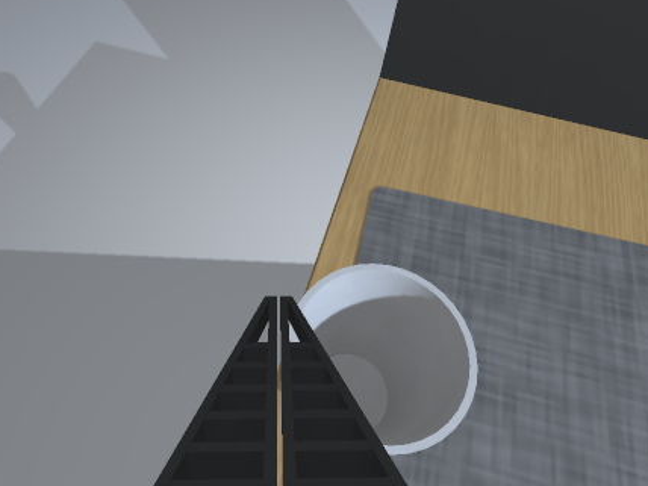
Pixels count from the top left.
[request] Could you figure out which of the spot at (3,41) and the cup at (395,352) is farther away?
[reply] spot at (3,41)
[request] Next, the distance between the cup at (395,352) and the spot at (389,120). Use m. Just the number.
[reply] 0.220
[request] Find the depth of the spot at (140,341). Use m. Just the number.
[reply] 1.015
